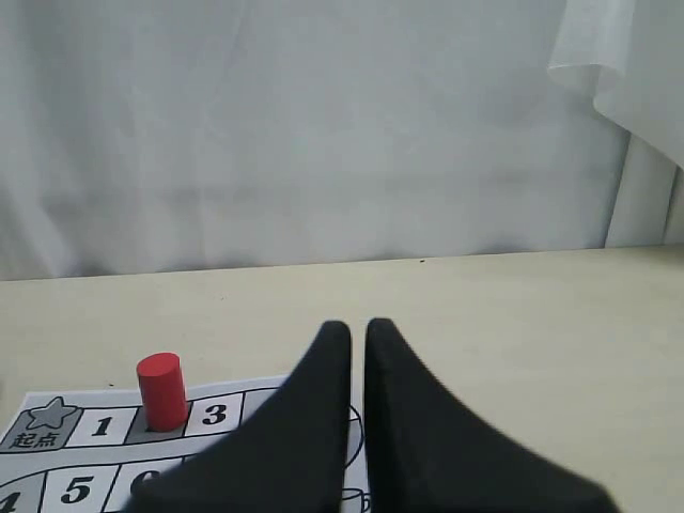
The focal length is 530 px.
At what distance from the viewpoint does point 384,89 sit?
0.65m

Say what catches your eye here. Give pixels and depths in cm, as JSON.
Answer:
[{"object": "board", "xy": [102, 429], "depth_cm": 44.3}]

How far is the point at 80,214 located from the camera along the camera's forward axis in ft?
2.26

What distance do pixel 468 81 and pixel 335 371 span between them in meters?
0.62

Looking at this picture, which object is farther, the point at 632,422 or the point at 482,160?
the point at 482,160

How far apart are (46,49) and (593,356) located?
2.203ft

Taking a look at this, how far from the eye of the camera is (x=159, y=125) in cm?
64.9

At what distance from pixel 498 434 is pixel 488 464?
0.035ft

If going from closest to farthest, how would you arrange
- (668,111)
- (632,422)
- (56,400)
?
(632,422) → (56,400) → (668,111)

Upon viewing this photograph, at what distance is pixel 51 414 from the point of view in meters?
0.46

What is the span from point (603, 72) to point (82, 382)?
2.218 feet

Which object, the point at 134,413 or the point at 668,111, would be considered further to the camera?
the point at 668,111

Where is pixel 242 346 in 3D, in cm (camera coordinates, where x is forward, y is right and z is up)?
(55.1, -10.3, -11.6)

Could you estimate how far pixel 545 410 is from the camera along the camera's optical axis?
445 millimetres

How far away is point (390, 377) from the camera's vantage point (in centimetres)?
8.8

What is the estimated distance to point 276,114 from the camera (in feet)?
2.14

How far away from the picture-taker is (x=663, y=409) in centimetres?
44.1

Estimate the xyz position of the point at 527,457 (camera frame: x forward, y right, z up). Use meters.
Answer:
(0.064, 0.022, -0.027)
